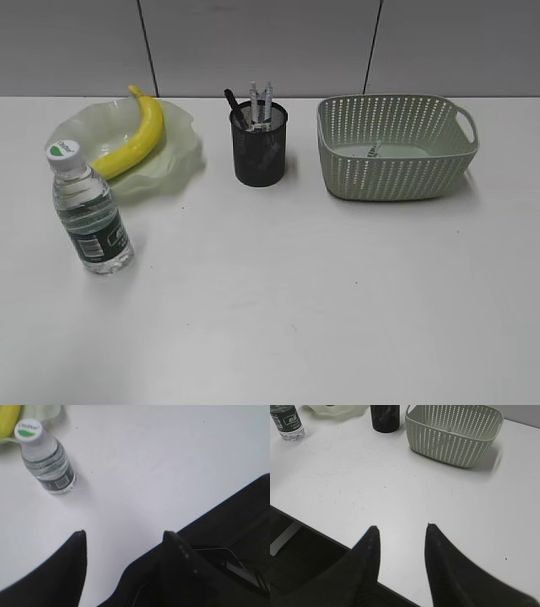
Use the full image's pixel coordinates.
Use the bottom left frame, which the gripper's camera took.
### Say whether the bottle seen at [45, 458] is less than 10 centimetres from the pincer tips. Reply YES or NO.
NO.

